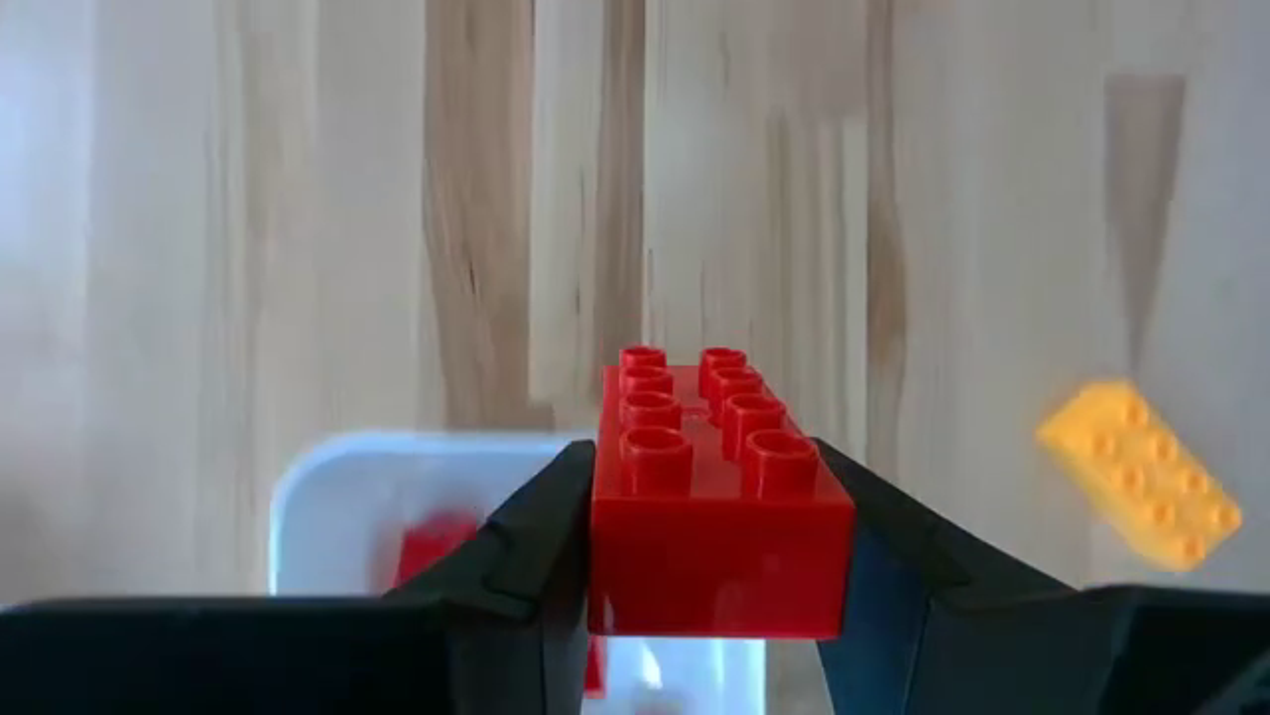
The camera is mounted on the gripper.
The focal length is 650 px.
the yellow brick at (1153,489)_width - 3.6 cm
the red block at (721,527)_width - 3.2 cm
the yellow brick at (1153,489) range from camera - 22.9 cm
